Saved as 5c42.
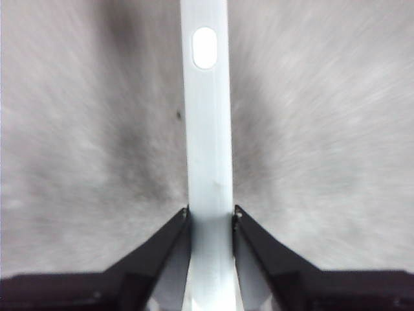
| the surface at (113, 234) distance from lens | 17.0 centimeters |
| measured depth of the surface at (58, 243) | 16.9 centimeters |
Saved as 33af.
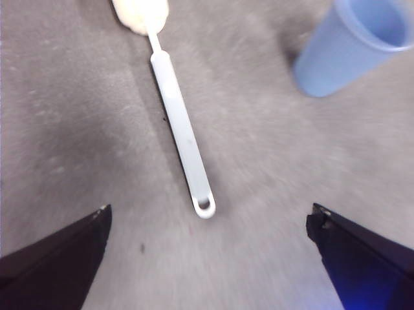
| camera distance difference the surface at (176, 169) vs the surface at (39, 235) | 4.8 centimeters |
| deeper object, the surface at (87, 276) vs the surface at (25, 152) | the surface at (25, 152) |
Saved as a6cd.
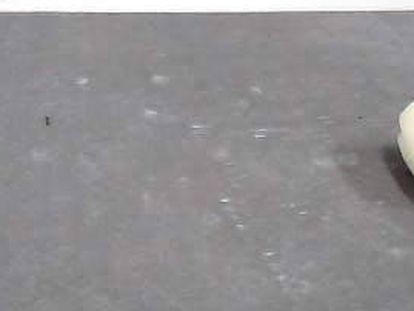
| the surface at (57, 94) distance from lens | 55.7 centimeters |
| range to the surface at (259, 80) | 60.9 centimeters |
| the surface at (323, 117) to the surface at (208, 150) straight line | 11.2 centimeters |
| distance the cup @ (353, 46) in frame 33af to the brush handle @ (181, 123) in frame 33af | 17.3 centimeters |
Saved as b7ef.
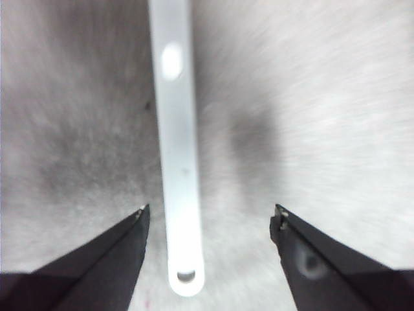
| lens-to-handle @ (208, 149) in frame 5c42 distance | 11.4 centimeters |
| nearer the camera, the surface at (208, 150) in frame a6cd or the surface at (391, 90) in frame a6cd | the surface at (208, 150) in frame a6cd |
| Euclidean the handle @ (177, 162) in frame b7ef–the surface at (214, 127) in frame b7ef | 3.6 centimeters |
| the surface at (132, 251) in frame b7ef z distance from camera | 10.8 centimeters |
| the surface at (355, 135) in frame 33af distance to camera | 35.4 centimeters |
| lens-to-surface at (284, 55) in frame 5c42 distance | 17.7 centimeters |
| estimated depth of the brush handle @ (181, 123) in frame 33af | 27.8 centimeters |
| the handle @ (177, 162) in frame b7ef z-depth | 15.3 centimeters |
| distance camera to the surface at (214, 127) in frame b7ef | 17.6 centimeters |
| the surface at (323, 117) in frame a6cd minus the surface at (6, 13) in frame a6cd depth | -19.3 centimeters |
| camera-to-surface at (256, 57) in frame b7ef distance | 18.3 centimeters |
